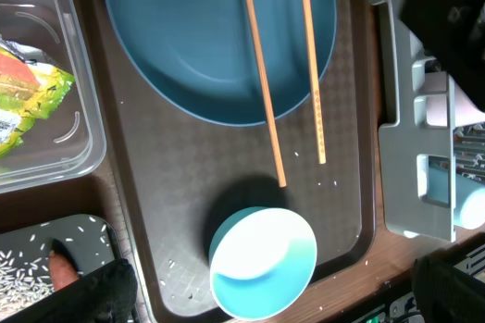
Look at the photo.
[INFO] gripper approach distance the yellow-green wrapper at (15, 93): 12.6 centimetres
[INFO] left or right from the fingertips to the yellow-green wrapper at (15, 93): left
[INFO] in-hand camera vertical offset from the gripper axis to the yellow-green wrapper at (15, 93): up by 3.0 centimetres
